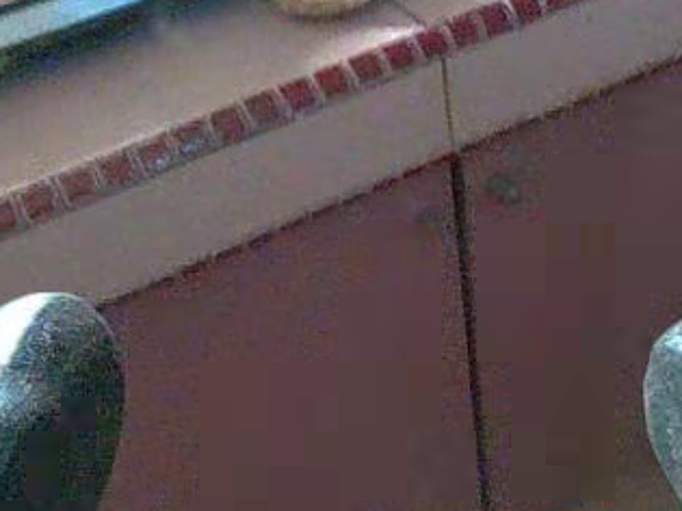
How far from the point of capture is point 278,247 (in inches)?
20.84

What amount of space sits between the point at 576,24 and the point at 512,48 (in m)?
0.041

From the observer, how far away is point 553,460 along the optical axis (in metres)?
0.832

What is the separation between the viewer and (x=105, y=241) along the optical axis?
1.387ft

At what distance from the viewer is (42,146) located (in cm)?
42.7

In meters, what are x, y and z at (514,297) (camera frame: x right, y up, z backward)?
(0.130, -0.032, -0.658)

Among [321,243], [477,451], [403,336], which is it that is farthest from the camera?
[477,451]

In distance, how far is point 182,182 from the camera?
1.395 ft

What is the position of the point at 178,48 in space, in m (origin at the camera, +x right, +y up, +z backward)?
(-0.087, 0.110, -0.478)

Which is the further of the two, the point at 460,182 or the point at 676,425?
the point at 460,182

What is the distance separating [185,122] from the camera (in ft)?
1.386

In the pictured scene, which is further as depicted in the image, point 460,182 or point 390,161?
point 460,182

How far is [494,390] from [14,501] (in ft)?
2.235

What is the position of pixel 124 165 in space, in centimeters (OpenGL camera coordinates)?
(-10.1, 4.1, -41.2)

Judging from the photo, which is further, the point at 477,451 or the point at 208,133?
the point at 477,451

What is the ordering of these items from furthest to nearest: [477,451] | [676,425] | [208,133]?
[477,451] > [208,133] > [676,425]

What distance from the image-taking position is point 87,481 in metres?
0.088

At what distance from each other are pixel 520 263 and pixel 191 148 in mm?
299

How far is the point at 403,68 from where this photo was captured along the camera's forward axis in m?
0.448

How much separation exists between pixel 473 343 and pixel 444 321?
0.159 feet

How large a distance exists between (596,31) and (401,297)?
214 mm

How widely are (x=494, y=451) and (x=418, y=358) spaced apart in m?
0.186

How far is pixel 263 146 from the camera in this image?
43.4 cm
